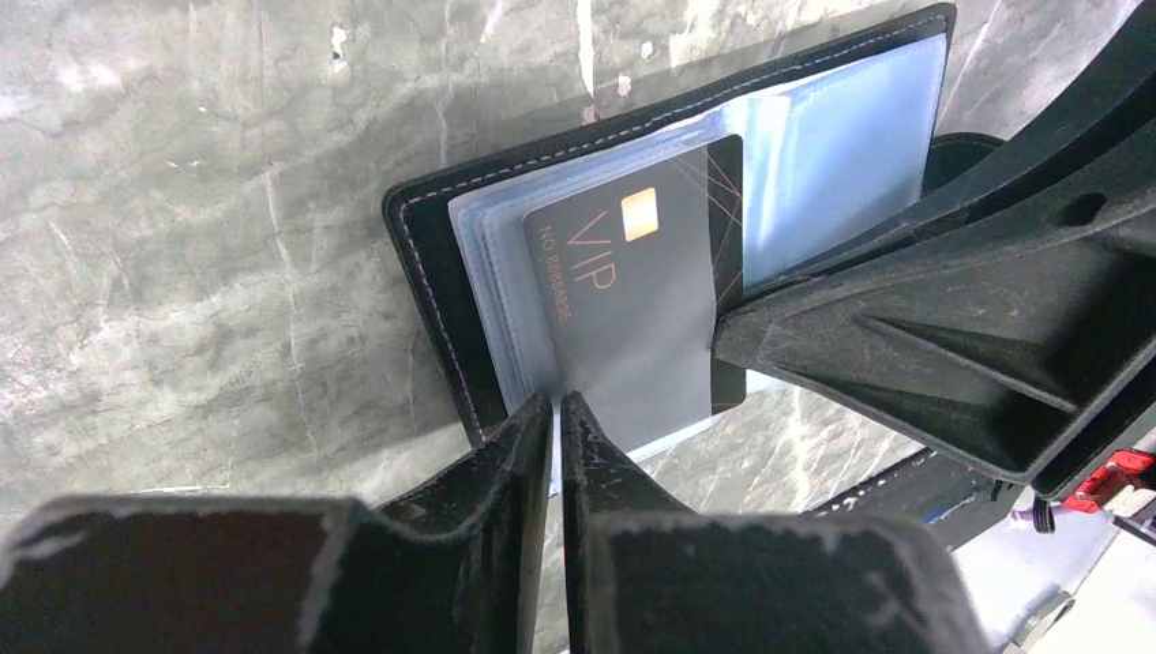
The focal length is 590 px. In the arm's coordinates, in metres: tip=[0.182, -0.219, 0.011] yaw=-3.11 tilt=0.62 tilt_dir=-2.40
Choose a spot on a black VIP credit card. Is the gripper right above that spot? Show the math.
Black VIP credit card: at (635, 244)
Spot straight below the gripper: (537, 381)
Gap right in the image ≈ 0.021 m
Gap up in the image ≈ 0.038 m
Image right, in the arm's axes = (cos(yaw), sin(yaw)) = (cos(-3.11), sin(-3.11)) = (-1.000, -0.032)
Image up, in the arm's axes = (-sin(yaw), cos(yaw)) = (0.032, -1.000)
Move = gap right × image right + gap up × image up = 0.021 × (-1.000, -0.032) + 0.038 × (0.032, -1.000) = (-0.020, -0.039) m
New position = tip + move = (0.182, -0.219) + (-0.020, -0.039) = (0.162, -0.258) m
Distance to move = √((-0.020)² + (-0.039)²) = 0.044 m
Lined up (within 0.02 m)? 0.044 ≥ 0.02, so no
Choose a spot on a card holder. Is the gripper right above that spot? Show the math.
Card holder: at (415, 205)
Spot straight below the gripper: (537, 381)
Gap right in the image ≈ -0.027 m
Gap up in the image ≈ 0.053 m
Image right, in the arm's axes = (cos(yaw), sin(yaw)) = (cos(-3.11), sin(-3.11)) = (-1.000, -0.032)
Image up, in the arm's axes = (-sin(yaw), cos(yaw)) = (0.032, -1.000)
Move = gap right × image right + gap up × image up = -0.027 × (-1.000, -0.032) + 0.053 × (0.032, -1.000) = (0.029, -0.052) m
New position = tip + move = (0.182, -0.219) + (0.029, -0.052) = (0.211, -0.271) m
Distance to move = √(0.029² + (-0.052)²) = 0.060 m
Lined up (within 0.02 m)? 0.060 ≥ 0.02, so no
